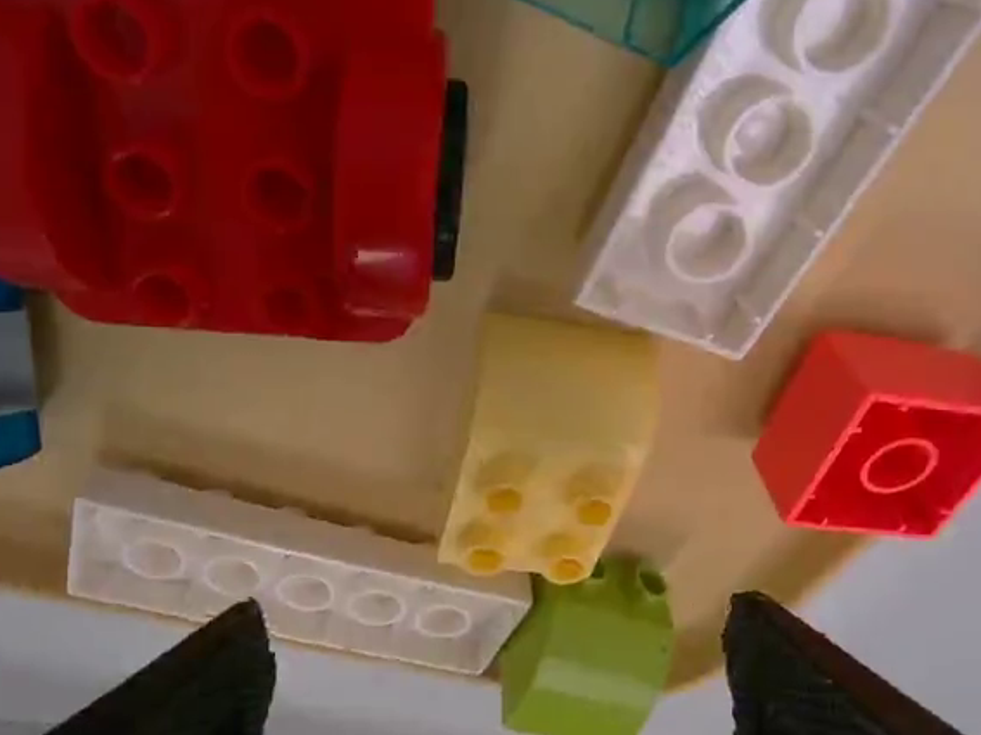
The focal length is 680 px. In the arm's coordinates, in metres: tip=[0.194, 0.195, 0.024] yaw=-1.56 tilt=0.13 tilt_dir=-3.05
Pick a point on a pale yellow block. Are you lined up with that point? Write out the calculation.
Pale yellow block: pixel (563, 410)
Going straight down, the gripper lands at: (498, 484)
Offset right in the image: about 0.011 m
Offset up in the image: about 0.014 m
Image right, in the arm's axes = (cos(yaw), sin(yaw)) = (cos(-1.56), sin(-1.56)) = (0.011, -1.000)
Image up, in the arm's axes = (-sin(yaw), cos(yaw)) = (1.000, 0.011)
Move = offset right * image right + offset up * image up = 0.011 * (0.011, -1.000) + 0.014 * (1.000, 0.011) = (0.014, -0.011) m
Goal = tip + move = (0.194, 0.195) + (0.014, -0.011) = (0.208, 0.184) m
Distance to move = sqrt(0.014^2 + (-0.011)^2) = 0.018 m
Lined up (within 0.02 m)? 0.018 < 0.02, so yes
